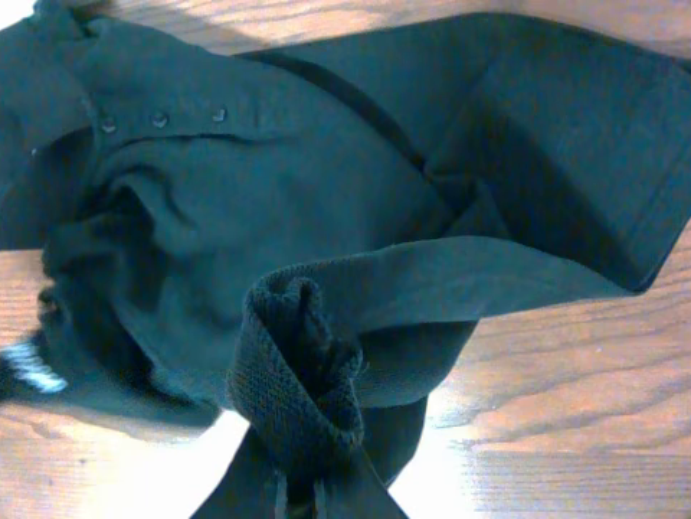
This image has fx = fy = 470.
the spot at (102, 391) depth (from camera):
30 cm
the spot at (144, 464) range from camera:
35 cm
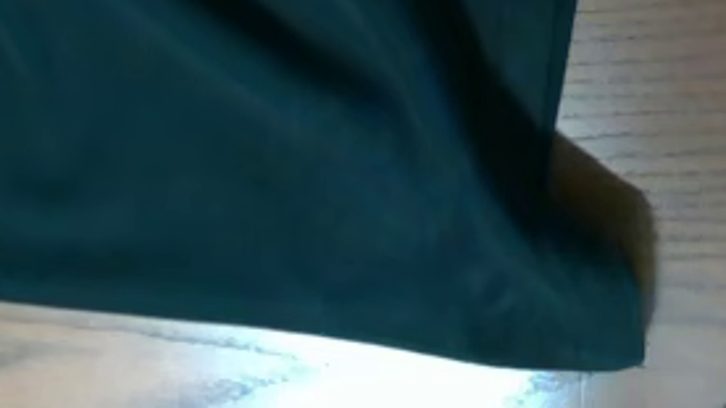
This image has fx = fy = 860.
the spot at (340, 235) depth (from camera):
26 cm
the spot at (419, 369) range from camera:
28 cm
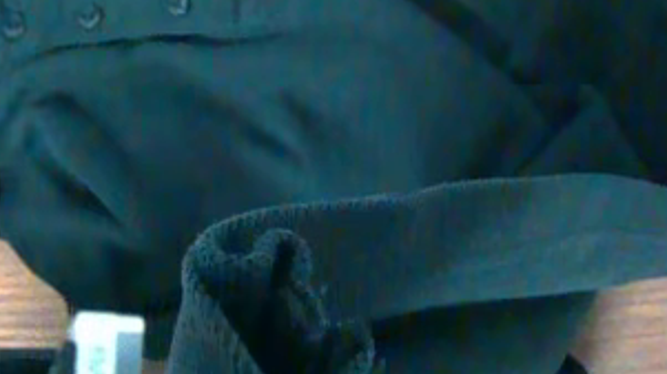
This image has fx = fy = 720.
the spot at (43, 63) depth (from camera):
34 cm
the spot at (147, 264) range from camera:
33 cm
